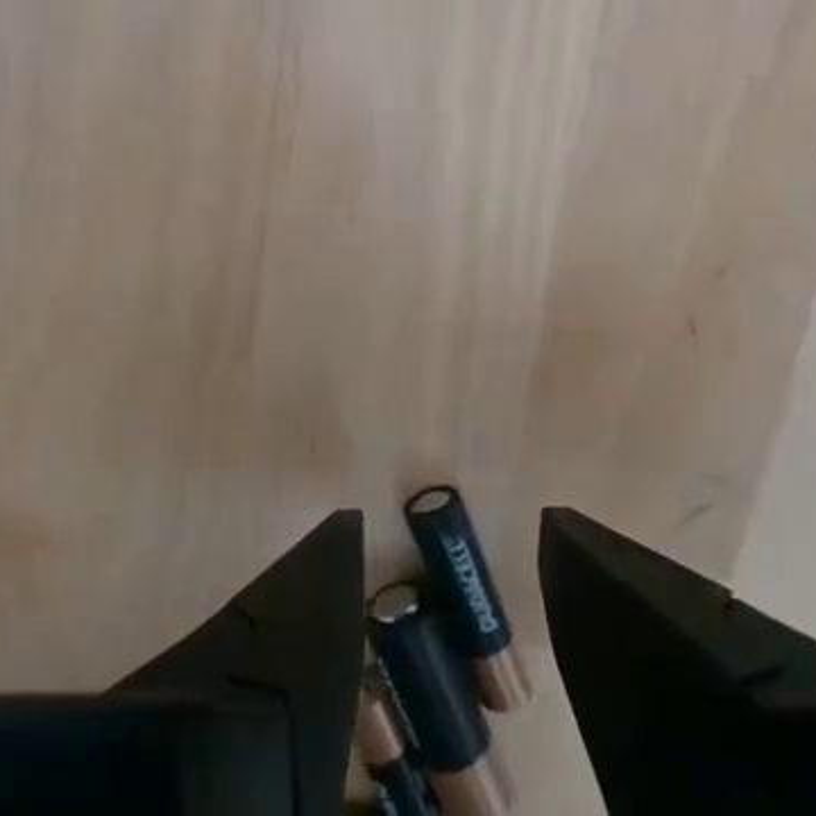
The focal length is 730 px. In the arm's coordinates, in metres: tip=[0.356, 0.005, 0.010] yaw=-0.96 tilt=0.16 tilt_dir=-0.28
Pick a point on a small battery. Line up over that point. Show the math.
Small battery: pixel (434, 511)
Where the gripper would land: (435, 504)
Offset right in the image ~ -0.001 m
Offset up in the image ~ -0.001 m
Image right, in the arm's axes = (cos(yaw), sin(yaw)) = (cos(-0.96), sin(-0.96)) = (0.574, -0.819)
Image up, in the arm's axes = (-sin(yaw), cos(yaw)) = (0.819, 0.574)
Move = offset right * image right + offset up * image up = -0.001 * (0.574, -0.819) + (-0.001) * (0.819, 0.574) = (-0.001, 0.000) m
Goal = tip + move = (0.356, 0.005) + (-0.001, 0.000) = (0.355, 0.005) m
Distance to move = sqrt((-0.001)**2 + 0.000**2) = 0.001 m
Lined up already (within 0.02 m)? 0.001 < 0.02, so yes
